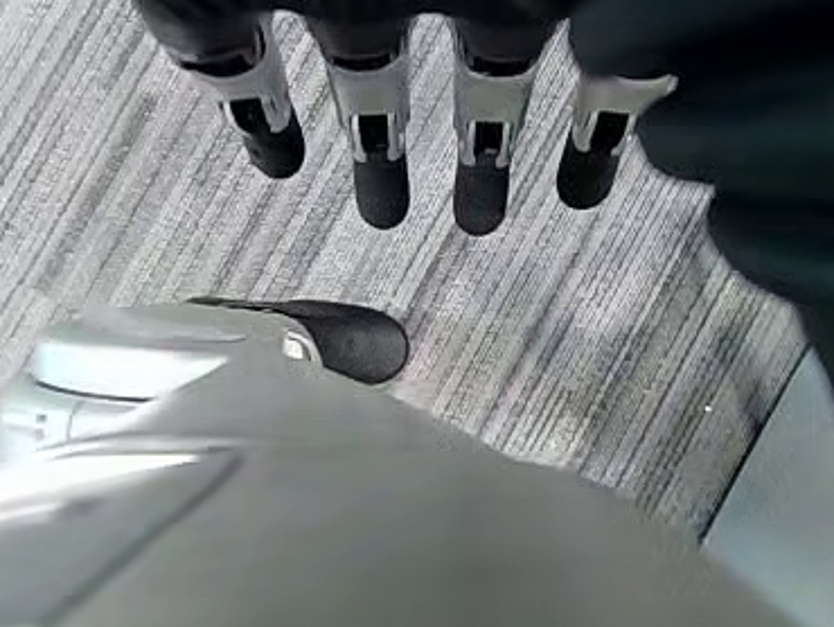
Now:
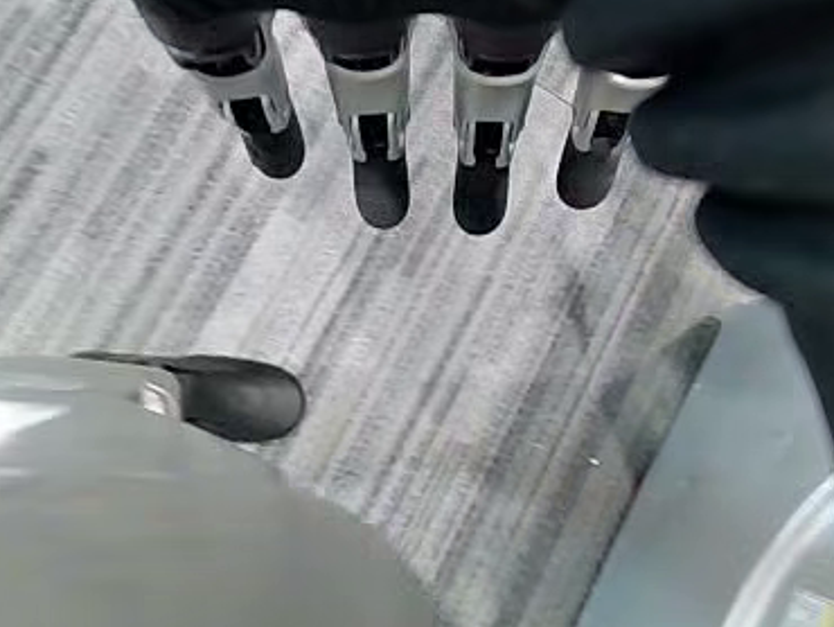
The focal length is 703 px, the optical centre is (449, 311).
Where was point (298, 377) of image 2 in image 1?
[402, 322]
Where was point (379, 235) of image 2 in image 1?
hidden
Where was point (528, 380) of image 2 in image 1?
[638, 324]
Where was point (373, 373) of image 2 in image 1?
[476, 317]
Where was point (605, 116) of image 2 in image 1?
on the gripper
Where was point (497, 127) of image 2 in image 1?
on the gripper
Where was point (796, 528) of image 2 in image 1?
out of view
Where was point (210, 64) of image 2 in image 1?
on the gripper
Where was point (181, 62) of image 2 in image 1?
on the gripper
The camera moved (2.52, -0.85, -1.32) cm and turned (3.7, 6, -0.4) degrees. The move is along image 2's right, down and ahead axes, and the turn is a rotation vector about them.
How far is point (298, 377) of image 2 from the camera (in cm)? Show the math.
In image 1: (402, 322)
Lens distortion: small
Without the rotation = (402, 322) rotated by (-3.7, -6, 0.4) degrees = (327, 367)
Parallax in x = 327 - 298 = 29 px
Pixels from centre = 327 - 449 = -122 px
Depth = (focal length × move right - pixels from centre × move ahead) / parallax = (703 × 2.52 - (-122) × (-1.32)) / 29 = (1771.56 - 161.04) / 29 = 1610.52 / 29 = 55.5 cm
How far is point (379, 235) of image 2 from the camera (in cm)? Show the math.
In image 1: hidden, so can't triangulate
Depth ≈ 58.0 cm
